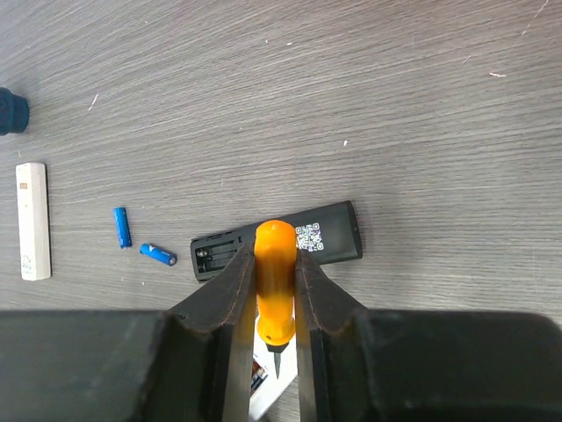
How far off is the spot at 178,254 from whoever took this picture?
32.4 centimeters
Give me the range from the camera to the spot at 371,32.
22.8 centimeters
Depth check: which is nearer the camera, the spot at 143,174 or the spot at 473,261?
The spot at 473,261
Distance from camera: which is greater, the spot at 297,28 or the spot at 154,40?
The spot at 154,40
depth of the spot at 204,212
30.7 centimeters
